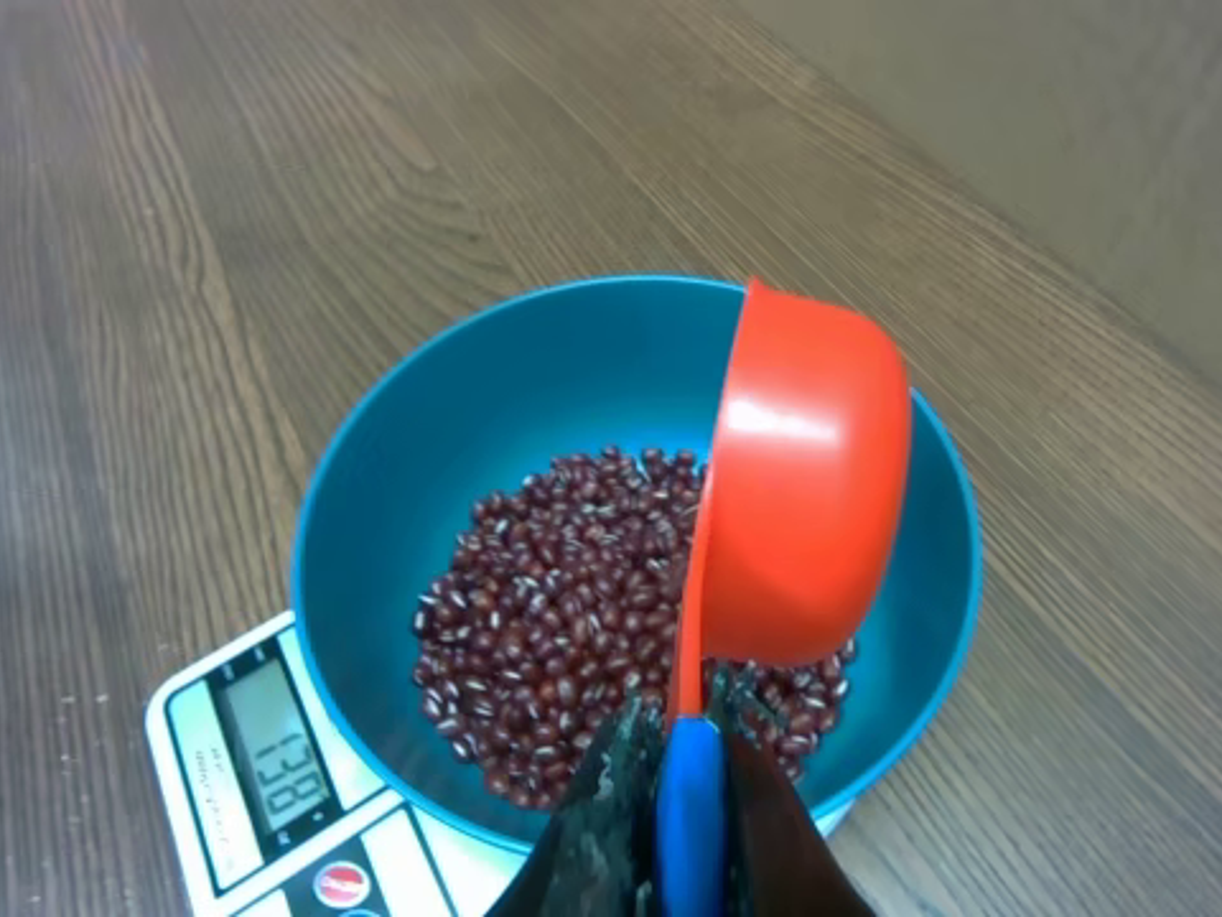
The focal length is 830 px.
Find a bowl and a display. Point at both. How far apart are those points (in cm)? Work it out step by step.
Bowl: pixel (579, 368), depth ≈ 27.1 cm
Display: pixel (281, 765), depth ≈ 24.9 cm
Difference in the image plane ≈ 15.0 cm
Depth difference = 27.1 - 24.9 = 2.2 cm
Straight-line distance = sqrt(difference in the image plane^2 + depth difference^2) = sqrt(15.0^2 + 2.2^2) = 15.2 cm
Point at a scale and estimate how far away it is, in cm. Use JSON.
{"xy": [301, 841], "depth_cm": 23.5}
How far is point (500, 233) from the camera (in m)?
0.433
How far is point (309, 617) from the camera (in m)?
0.188
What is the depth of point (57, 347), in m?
0.375
